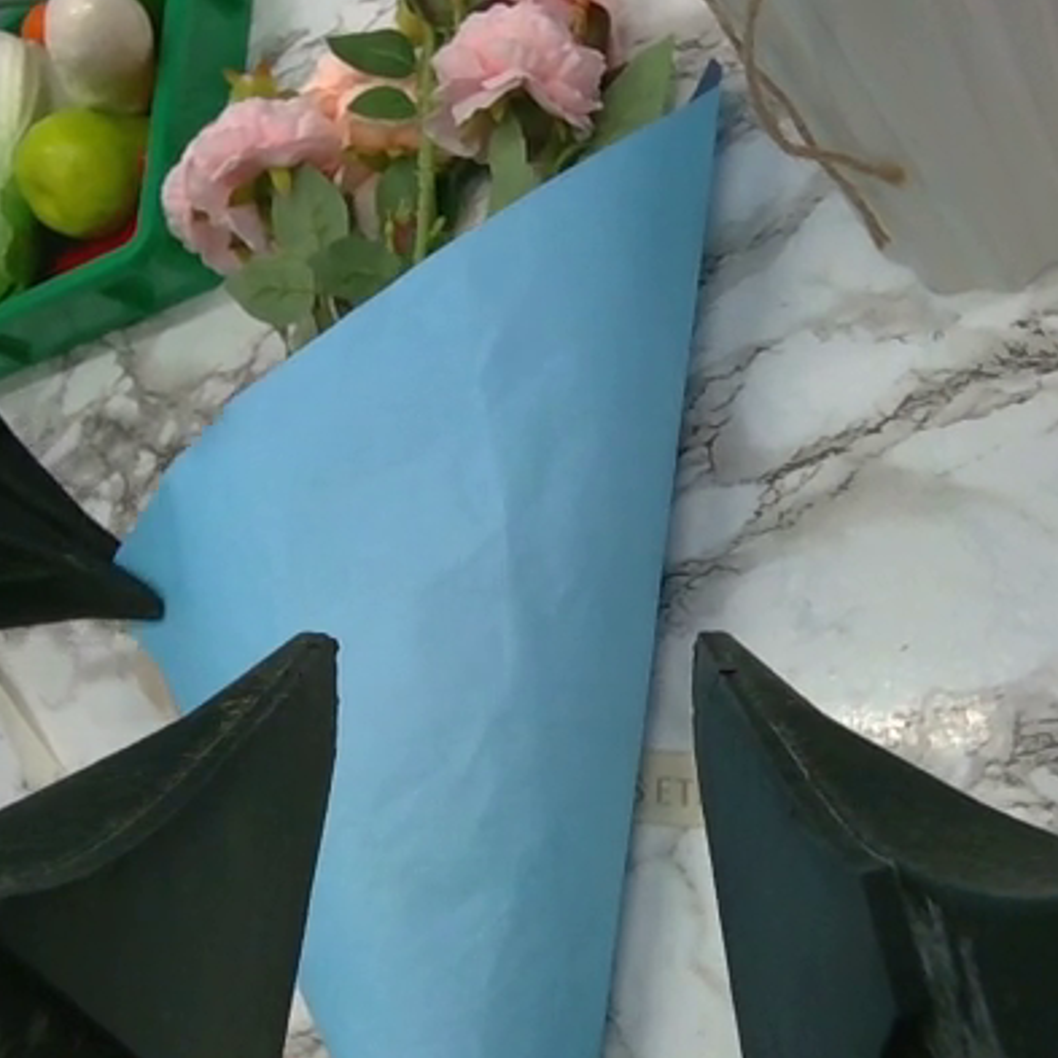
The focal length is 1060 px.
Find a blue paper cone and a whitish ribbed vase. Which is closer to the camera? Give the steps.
Blue paper cone: pixel (442, 491), depth ~ 36.1 cm
Whitish ribbed vase: pixel (932, 41), depth ~ 24.2 cm
Compare the depths: 24.2 < 36.1
Answer: whitish ribbed vase
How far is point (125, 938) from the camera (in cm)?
7.6
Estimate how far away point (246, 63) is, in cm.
64.0
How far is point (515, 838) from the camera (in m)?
0.358
